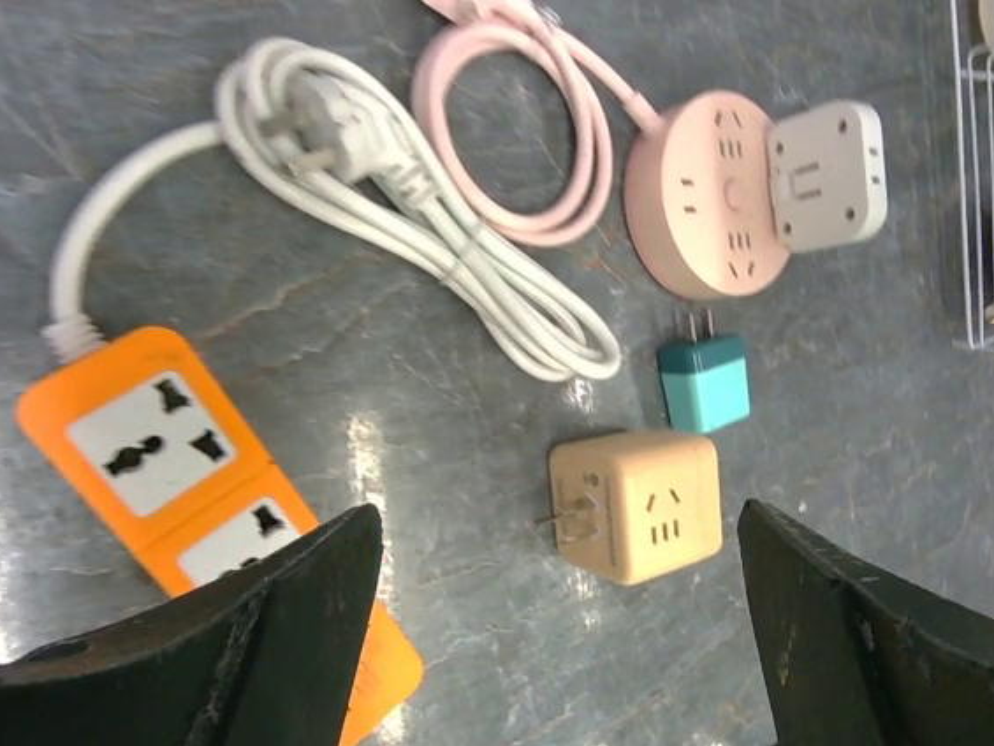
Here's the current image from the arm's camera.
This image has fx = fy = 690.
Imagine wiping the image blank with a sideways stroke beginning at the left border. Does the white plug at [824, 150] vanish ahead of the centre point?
no
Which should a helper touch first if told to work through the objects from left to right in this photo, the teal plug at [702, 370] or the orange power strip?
the orange power strip
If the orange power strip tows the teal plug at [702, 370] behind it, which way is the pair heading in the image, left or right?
left
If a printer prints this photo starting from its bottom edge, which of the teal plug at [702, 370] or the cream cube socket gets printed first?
the cream cube socket
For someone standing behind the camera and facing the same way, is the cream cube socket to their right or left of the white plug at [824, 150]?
left
